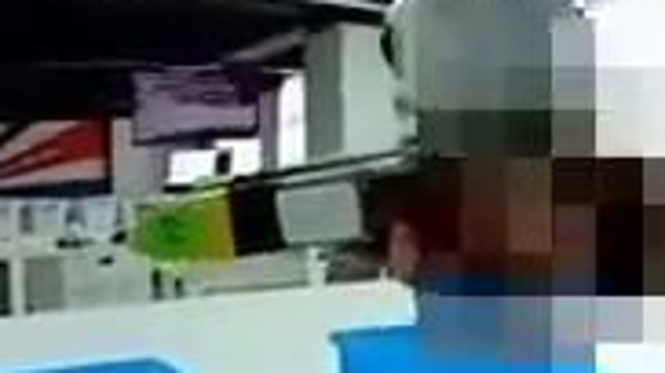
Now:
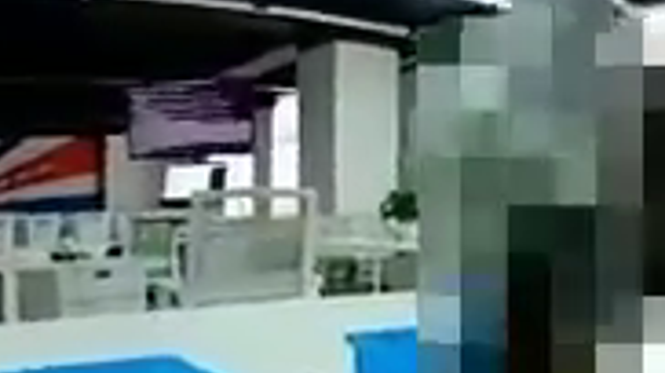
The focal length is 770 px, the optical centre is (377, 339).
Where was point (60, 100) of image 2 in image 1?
[67, 85]
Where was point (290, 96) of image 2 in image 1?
[297, 79]
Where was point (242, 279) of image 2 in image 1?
[249, 265]
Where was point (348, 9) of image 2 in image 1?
out of view
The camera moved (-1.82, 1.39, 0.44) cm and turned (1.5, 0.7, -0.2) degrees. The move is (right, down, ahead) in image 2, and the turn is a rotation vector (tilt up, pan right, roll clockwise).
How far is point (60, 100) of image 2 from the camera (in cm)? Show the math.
Same point in image 1: (67, 85)
Lens distortion: too large to triangulate
Estimated depth ~ 478.4 cm
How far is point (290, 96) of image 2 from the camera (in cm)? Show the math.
Same point in image 1: (297, 79)
Lens distortion: too large to triangulate
Estimated depth ~ 543.2 cm
